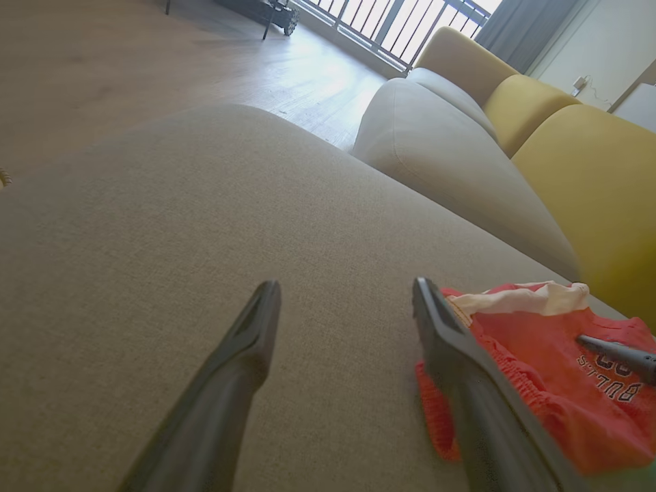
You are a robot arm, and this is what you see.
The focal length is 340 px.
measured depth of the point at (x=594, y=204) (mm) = 901
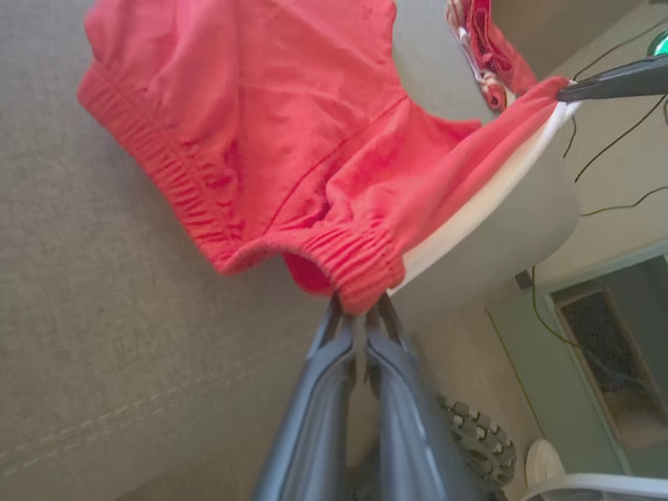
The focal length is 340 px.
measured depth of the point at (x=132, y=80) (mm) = 151
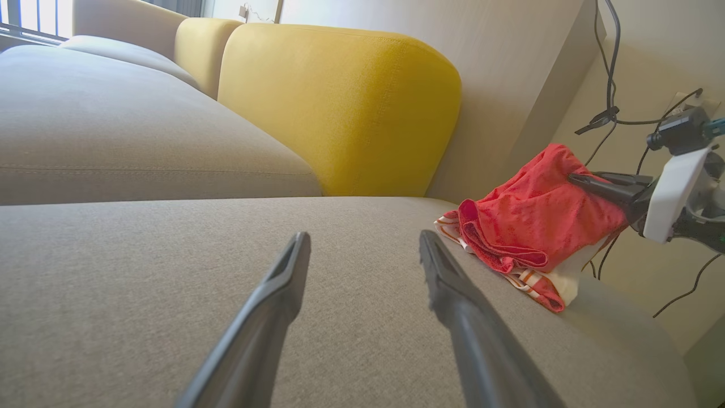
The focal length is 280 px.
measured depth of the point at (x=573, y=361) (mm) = 223
